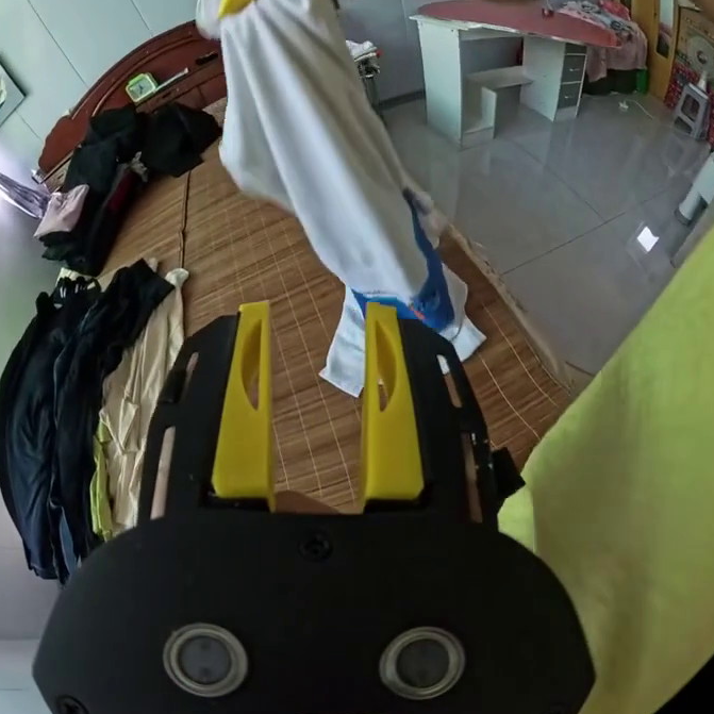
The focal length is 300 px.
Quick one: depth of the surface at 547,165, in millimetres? ~1550 millimetres.
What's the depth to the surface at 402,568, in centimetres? ~5.0 centimetres.
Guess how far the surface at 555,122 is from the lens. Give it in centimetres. ~170.7 centimetres.
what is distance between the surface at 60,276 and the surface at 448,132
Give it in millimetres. ~2657 millimetres.
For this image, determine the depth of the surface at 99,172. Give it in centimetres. ~98.5 centimetres.
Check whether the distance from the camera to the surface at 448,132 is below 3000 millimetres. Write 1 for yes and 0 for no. 1
